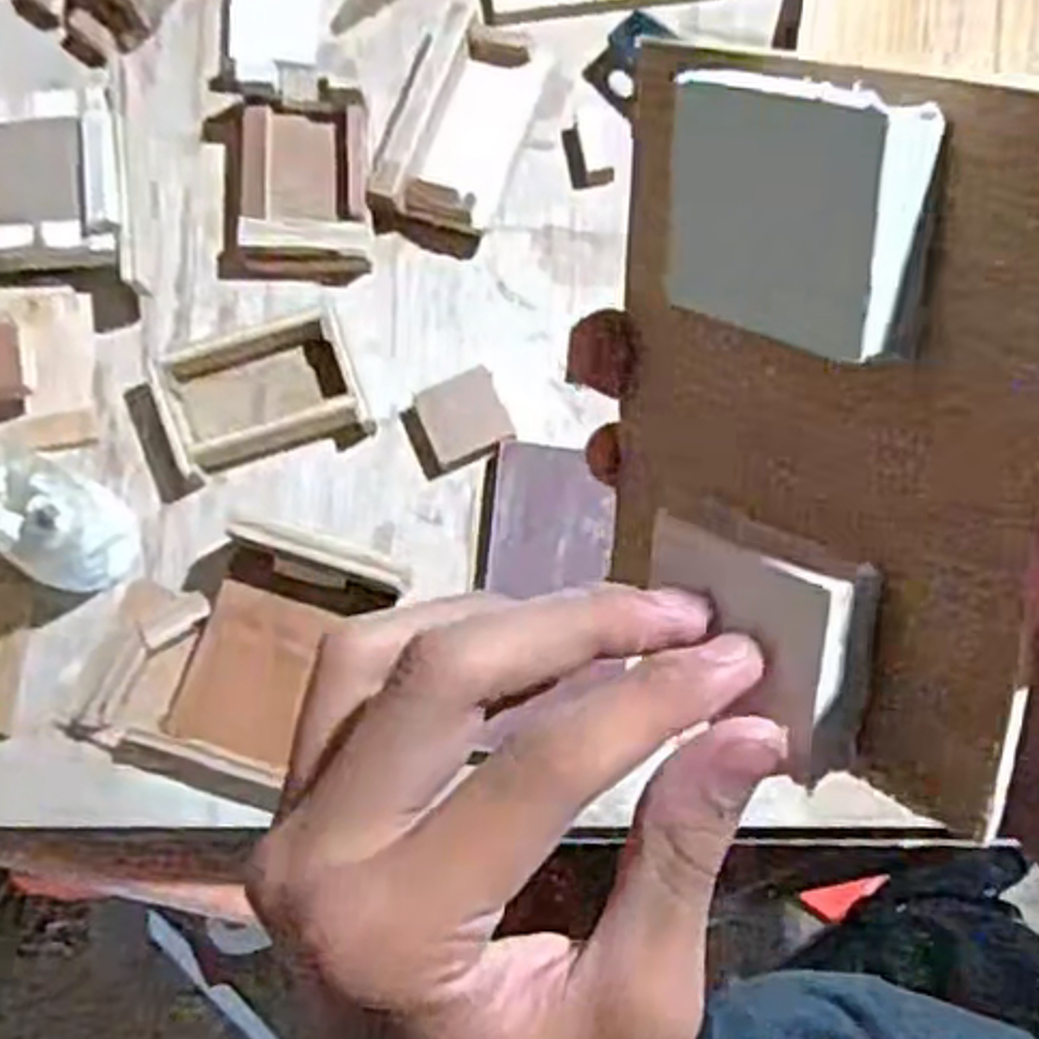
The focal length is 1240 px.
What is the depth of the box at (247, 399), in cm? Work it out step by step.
Edge pixels: (159, 424), (352, 367)
True span ~ 12.3 cm
Span in the image = sqrt((352 - 159)**2 + (424 - 367)**2) = 201 px
Depth = focal length * true span / span in the image = 1240 * 12.3 / 201 = 75.9 cm
